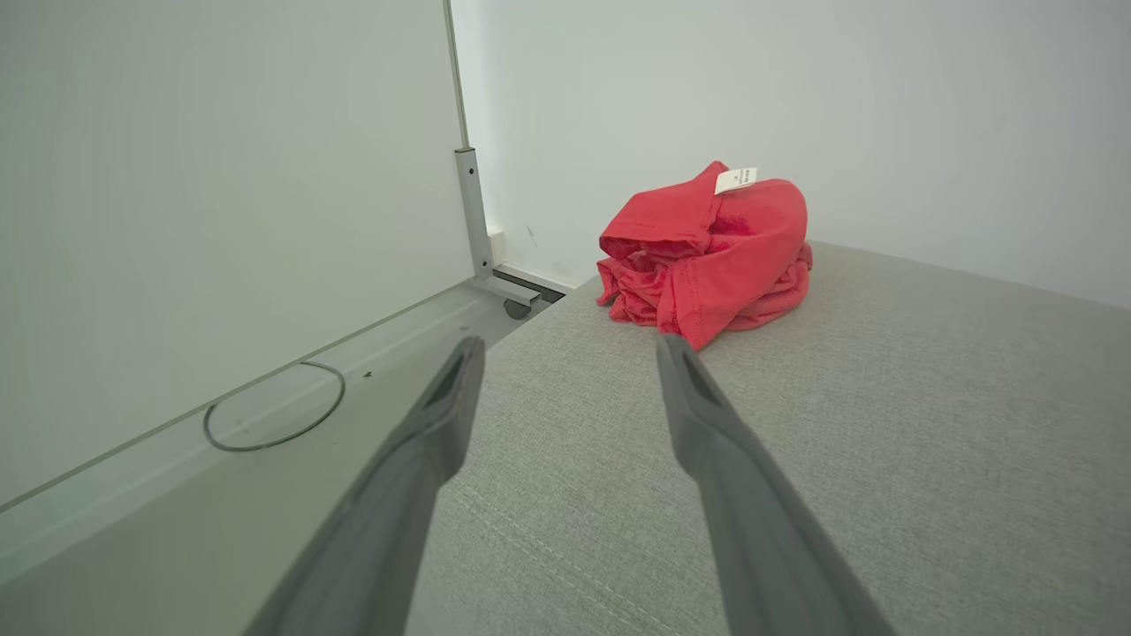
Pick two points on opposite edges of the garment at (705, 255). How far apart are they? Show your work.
True span ≈ 18.0 cm
Edges: (597, 301), (805, 215)
Span in the image = √((805 − 597)² + (301 − 215)²) = 225 px
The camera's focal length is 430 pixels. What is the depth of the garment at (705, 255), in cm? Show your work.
Depth = focal length × true span / span in the image = 430 × 18.0 / 225 = 34.4 cm
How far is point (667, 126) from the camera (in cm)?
74.0
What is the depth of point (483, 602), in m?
0.22
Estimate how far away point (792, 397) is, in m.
0.28
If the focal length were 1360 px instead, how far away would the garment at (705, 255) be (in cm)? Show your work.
Depth = focal length × true span / span in the image = 1360 × 18.0 / 225 = 108.8 cm
